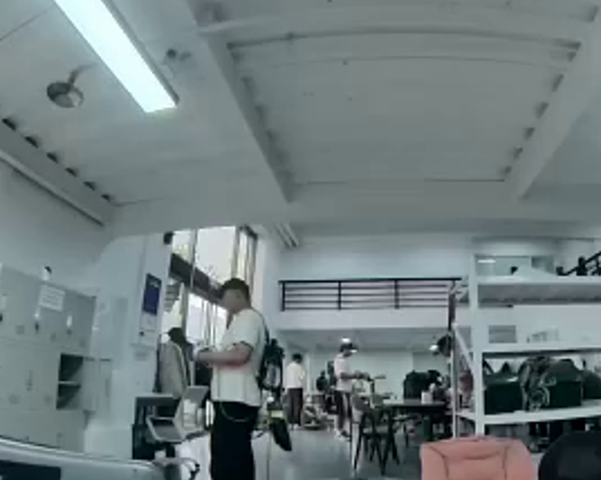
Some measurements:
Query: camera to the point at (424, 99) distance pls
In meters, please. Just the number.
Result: 2.04
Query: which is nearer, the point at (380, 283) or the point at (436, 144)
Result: point at (436, 144)
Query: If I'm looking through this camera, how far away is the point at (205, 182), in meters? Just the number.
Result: 3.11
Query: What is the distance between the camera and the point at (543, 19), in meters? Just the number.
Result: 1.34
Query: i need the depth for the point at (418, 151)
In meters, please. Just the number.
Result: 2.50
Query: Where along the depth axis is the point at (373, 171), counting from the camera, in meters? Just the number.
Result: 2.80
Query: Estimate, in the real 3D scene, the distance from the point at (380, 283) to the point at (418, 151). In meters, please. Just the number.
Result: 3.82
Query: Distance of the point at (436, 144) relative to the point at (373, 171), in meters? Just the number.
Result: 0.57
